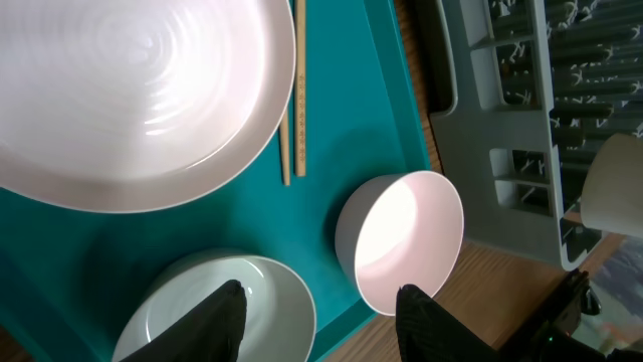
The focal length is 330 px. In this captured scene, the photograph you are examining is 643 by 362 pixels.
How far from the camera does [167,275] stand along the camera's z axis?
0.200 meters

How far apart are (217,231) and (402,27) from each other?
0.730ft

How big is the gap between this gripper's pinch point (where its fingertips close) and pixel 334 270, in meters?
0.195

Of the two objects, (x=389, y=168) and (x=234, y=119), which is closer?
(x=234, y=119)

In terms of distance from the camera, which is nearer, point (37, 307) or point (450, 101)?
point (37, 307)

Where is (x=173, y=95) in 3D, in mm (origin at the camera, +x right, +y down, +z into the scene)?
(-90, -52, 196)

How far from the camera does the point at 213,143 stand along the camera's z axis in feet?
0.696

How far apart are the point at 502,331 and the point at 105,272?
1.603 feet

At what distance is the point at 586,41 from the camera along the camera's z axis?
0.345 m

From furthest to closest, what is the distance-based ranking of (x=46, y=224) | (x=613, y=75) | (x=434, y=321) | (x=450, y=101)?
1. (x=613, y=75)
2. (x=450, y=101)
3. (x=46, y=224)
4. (x=434, y=321)

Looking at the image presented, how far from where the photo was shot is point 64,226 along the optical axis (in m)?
0.183

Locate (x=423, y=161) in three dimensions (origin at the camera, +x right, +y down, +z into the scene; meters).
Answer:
(0.092, -0.019, 0.297)

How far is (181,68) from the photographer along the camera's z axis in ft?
0.643

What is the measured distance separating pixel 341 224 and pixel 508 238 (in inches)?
7.09

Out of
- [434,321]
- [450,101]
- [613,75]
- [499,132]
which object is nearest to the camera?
[434,321]

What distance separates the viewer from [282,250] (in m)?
0.256

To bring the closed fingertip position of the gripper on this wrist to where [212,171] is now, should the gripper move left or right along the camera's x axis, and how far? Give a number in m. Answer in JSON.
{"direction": "left", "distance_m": 0.069}

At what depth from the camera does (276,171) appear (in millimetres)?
241

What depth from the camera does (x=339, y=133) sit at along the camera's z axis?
0.860ft

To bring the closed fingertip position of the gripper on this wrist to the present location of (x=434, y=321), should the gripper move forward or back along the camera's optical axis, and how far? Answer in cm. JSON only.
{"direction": "back", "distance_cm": 2.6}

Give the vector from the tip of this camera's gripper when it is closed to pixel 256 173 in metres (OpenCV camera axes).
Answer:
(-0.046, -0.040, 0.138)

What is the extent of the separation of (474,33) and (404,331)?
0.235 meters

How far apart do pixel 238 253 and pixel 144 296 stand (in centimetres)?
6.4

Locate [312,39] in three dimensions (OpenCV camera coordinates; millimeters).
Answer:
(-7, -104, 237)

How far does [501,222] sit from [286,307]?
8.66 inches

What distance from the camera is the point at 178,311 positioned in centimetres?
22.0
